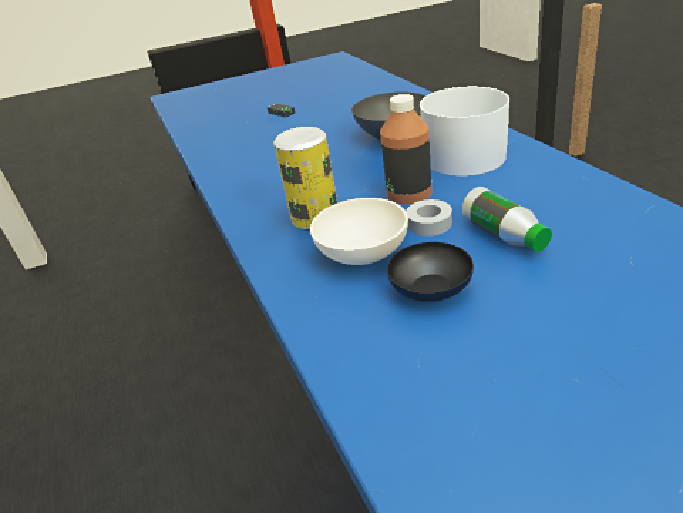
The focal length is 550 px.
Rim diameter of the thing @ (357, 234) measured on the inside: 0.11 metres
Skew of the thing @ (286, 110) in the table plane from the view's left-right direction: 43°
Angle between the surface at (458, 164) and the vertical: 3°
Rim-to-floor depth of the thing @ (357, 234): 0.04 metres
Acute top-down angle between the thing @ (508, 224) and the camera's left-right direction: 61°
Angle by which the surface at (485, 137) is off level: 89°
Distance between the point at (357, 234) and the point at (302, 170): 0.11 metres
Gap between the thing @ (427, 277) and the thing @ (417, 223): 0.06 metres
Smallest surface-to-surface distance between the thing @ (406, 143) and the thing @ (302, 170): 0.07 metres
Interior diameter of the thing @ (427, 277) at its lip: 0.09 metres
